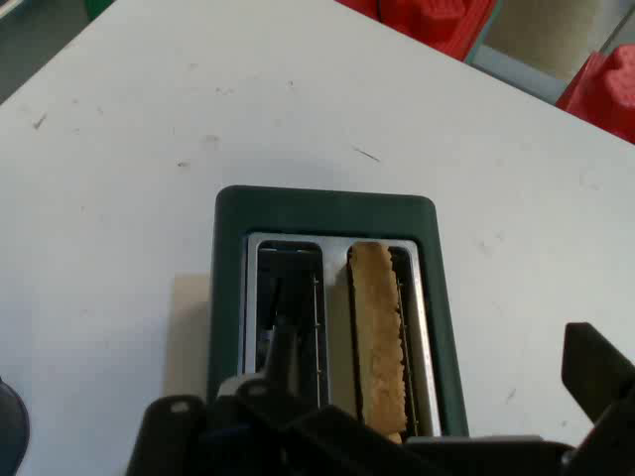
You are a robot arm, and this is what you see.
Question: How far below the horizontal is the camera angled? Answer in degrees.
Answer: 59

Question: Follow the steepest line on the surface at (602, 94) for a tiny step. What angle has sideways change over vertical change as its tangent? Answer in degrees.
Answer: 7

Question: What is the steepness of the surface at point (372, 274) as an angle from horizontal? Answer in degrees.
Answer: 27

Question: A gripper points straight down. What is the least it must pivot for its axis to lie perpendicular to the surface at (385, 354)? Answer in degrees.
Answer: 14

